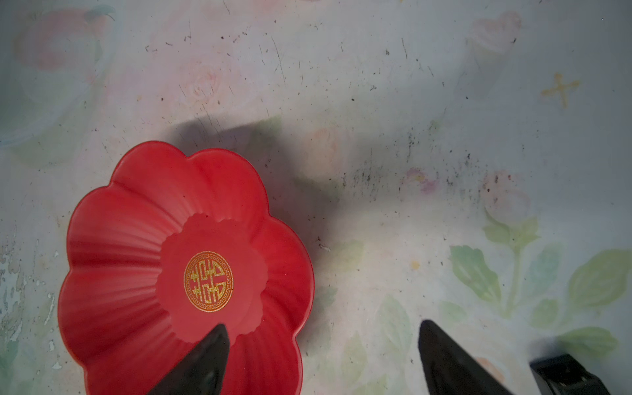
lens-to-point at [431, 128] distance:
7.6 inches
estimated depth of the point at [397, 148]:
7.8 inches
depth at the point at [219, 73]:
9.6 inches
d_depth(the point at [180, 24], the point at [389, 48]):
2.3 inches
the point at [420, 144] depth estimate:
7.7 inches
